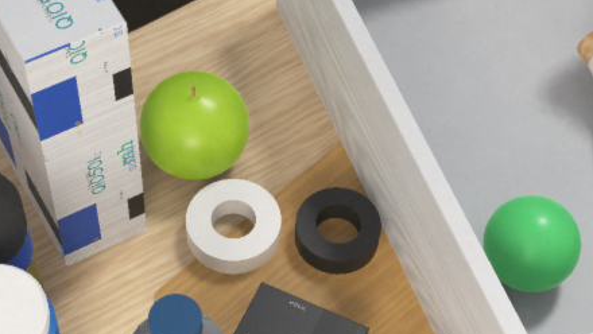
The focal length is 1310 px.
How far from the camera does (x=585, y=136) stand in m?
0.992

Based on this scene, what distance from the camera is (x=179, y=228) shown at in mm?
937

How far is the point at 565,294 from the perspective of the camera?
917 mm

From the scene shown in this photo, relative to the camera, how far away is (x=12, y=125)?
2.836 ft

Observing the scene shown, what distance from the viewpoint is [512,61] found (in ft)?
3.374
